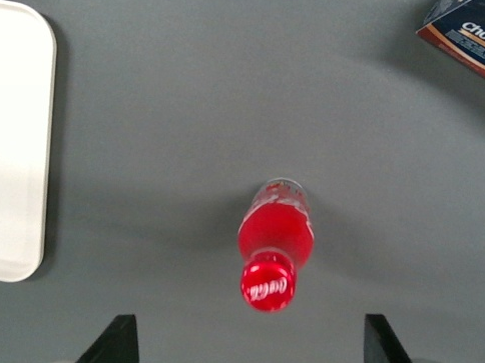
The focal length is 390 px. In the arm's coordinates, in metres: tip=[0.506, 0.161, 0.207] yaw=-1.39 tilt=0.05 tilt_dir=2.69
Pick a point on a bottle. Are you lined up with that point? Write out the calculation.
Bottle: pixel (277, 233)
Where the gripper would land: (254, 284)
Error right in the image ~ 0.010 m
Error up in the image ~ 0.012 m
Image right, in the arm's axes = (cos(yaw), sin(yaw)) = (cos(-1.39), sin(-1.39)) = (0.180, -0.984)
Image up, in the arm's axes = (-sin(yaw), cos(yaw)) = (0.984, 0.180)
Move = error right * image right + error up * image up = 0.010 * (0.180, -0.984) + 0.012 * (0.984, 0.180) = (0.014, -0.008) m
Target = tip + move = (0.506, 0.161) + (0.014, -0.008) = (0.520, 0.153) m
Length of the move = sqrt(0.014**2 + (-0.008)**2) = 0.016 m
Lined up (within 0.02 m)? 0.016 < 0.02, so yes
